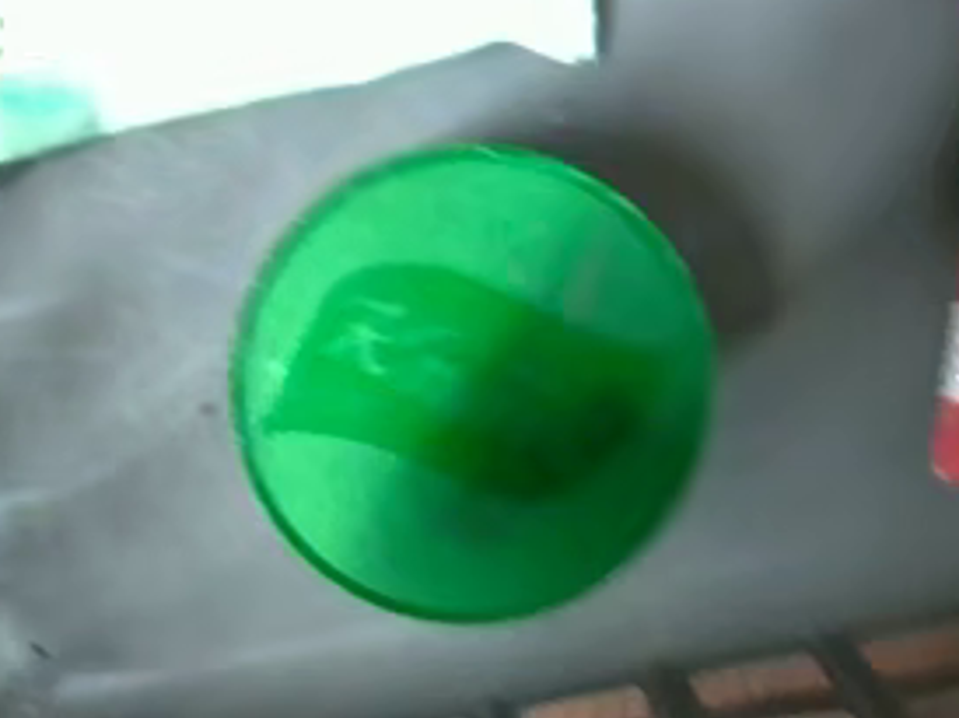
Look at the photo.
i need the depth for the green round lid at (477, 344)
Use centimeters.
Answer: 15.3 centimeters.
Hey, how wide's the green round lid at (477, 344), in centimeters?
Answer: 6.5 centimeters.
